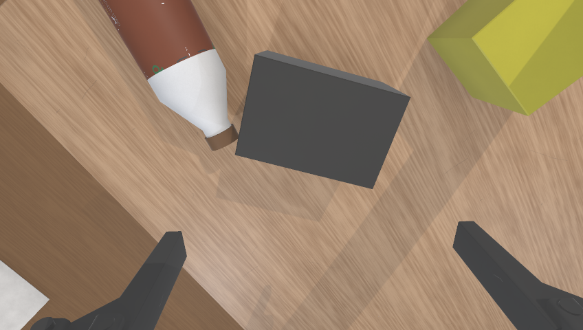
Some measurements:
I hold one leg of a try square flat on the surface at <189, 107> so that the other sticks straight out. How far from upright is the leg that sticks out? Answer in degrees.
28°.
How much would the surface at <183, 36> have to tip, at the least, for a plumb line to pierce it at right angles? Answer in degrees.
41°.
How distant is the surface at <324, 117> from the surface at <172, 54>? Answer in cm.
12.6 cm.
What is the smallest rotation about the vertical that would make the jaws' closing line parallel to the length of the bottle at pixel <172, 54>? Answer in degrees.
68°.
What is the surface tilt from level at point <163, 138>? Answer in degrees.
0°.
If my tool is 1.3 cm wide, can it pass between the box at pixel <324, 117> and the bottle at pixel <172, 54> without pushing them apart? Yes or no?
No.
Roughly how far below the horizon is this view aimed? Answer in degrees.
67°.
